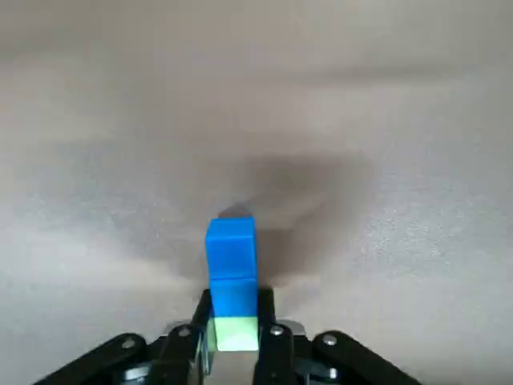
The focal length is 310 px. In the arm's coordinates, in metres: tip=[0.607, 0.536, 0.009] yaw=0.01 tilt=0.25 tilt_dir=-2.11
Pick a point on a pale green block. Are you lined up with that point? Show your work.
Pale green block: pixel (237, 333)
Going straight down, the gripper lands at: (240, 302)
Gap right in the image ~ 0.003 m
Gap up in the image ~ 0.003 m
Image right, in the arm's axes = (cos(yaw), sin(yaw)) = (cos(0.01), sin(0.01)) = (1.000, 0.010)
Image up, in the arm's axes = (-sin(yaw), cos(yaw)) = (-0.010, 1.000)
Move = gap right * image right + gap up * image up = 0.003 * (1.000, 0.010) + 0.003 * (-0.010, 1.000) = (0.003, 0.003) m
Goal = tip + move = (0.607, 0.536) + (0.003, 0.003) = (0.610, 0.539) m
Length of the move = sqrt(0.003**2 + 0.003**2) = 0.004 m
Lined up (within 0.02 m)? 0.004 < 0.02, so yes
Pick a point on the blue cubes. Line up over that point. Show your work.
Blue cubes: pixel (232, 257)
Going straight down, the gripper lands at: (240, 302)
Gap right in the image ~ 0.002 m
Gap up in the image ~ 0.038 m
Image right, in the arm's axes = (cos(yaw), sin(yaw)) = (cos(0.01), sin(0.01)) = (1.000, 0.010)
Image up, in the arm's axes = (-sin(yaw), cos(yaw)) = (-0.010, 1.000)
Move = gap right * image right + gap up * image up = 0.002 * (1.000, 0.010) + 0.038 * (-0.010, 1.000) = (0.002, 0.038) m
Goal = tip + move = (0.607, 0.536) + (0.002, 0.038) = (0.609, 0.574) m
Length of the move = sqrt(0.002**2 + 0.038**2) = 0.038 m
Lined up already (within 0.02 m)? 0.038 >= 0.02, so no
